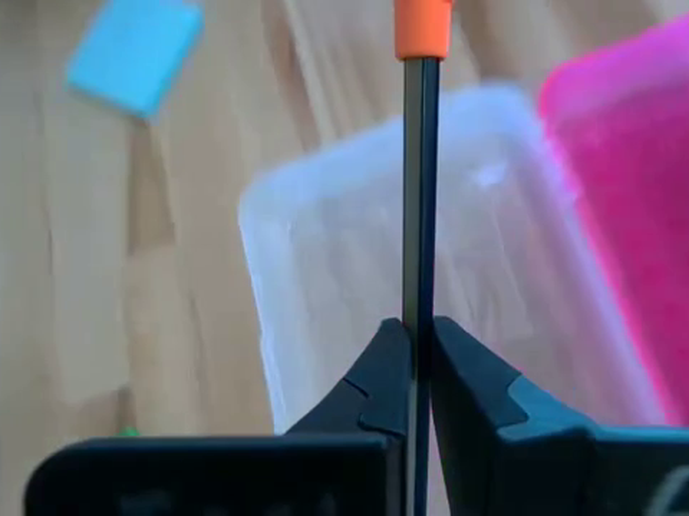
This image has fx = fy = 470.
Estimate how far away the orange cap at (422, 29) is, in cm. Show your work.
Actual size: about 1.0 cm
Opposite edges: (395, 29), (450, 29)
Apparent size = 450 - 395 = 55 px
Distance = focal length * actual size / apparent size = 470 * 1.0 / 55 = 8.5 cm
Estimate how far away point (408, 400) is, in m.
0.069
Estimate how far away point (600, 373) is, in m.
0.191
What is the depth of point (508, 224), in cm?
21.4
